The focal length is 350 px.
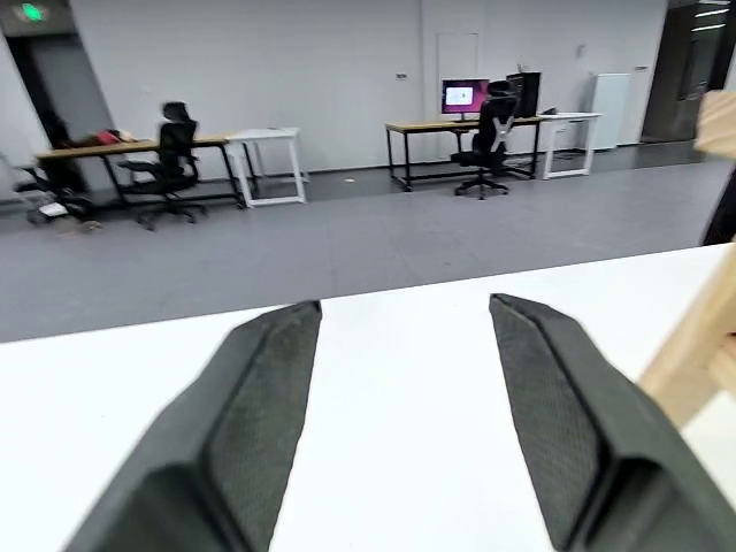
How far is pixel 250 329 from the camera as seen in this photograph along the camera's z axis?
0.073 meters

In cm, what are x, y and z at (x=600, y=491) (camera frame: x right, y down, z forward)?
(3.3, 3.0, 5.3)

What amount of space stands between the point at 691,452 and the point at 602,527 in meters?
0.019

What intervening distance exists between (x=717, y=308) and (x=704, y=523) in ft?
0.539

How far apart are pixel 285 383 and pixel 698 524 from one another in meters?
0.071

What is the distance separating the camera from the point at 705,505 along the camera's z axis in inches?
1.68

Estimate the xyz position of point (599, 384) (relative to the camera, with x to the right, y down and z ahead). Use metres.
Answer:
(0.037, 0.015, 0.059)

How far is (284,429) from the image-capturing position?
0.248 ft

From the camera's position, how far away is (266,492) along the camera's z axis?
6.6 centimetres

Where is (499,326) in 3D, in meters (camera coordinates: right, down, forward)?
(0.031, 0.009, 0.092)

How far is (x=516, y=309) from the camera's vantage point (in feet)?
0.267

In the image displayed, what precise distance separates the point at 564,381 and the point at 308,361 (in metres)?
0.061

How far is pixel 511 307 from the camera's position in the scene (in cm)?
8.4

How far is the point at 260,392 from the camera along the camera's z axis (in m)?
0.066

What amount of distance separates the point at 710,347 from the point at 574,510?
0.543ft

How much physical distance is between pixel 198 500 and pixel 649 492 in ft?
0.217

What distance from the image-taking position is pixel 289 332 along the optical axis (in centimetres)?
7.9

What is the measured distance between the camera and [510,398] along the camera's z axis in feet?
0.288
